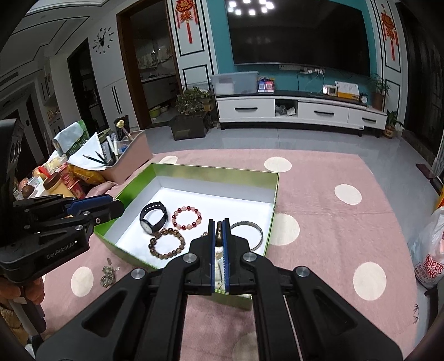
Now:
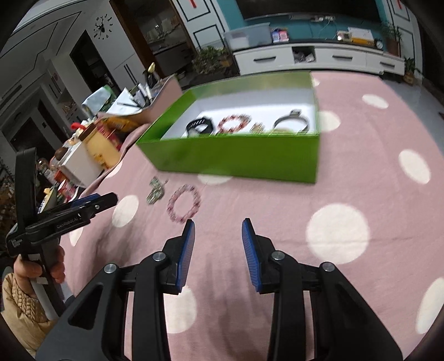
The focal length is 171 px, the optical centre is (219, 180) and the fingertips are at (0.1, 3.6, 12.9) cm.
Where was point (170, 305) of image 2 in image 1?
out of view
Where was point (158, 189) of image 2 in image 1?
[109, 276]
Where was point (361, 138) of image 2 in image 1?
[318, 254]
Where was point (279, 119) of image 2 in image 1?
[235, 224]
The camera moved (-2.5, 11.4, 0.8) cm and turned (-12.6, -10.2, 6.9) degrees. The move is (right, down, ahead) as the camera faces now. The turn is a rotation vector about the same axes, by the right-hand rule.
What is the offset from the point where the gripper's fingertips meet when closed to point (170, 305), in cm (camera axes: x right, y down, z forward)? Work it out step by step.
In image 1: out of view, so can't triangulate
Depth by eye ≈ 14.7 cm
Right of the camera ≈ -5.5 cm
Down from the camera ≈ 13.9 cm
Offset = (right, down, depth) - fingertips = (-5.5, 13.9, 14.7) - (0.1, 3.6, 12.9) = (-5.6, 10.3, 1.8) cm
Would the fingertips close on that exact spot? no
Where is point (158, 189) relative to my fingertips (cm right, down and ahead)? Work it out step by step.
In image 1: (109, 276)
Lens distortion: too large to triangulate
Depth by eye ≈ 26.8 cm
Right of the camera ≈ -10.1 cm
Down from the camera ≈ 1.5 cm
Offset = (right, down, depth) - fingertips = (-10.1, 1.5, 26.8) - (0.1, 3.6, 12.9) = (-10.2, -2.1, 13.9) cm
Would the fingertips close on that exact spot? no
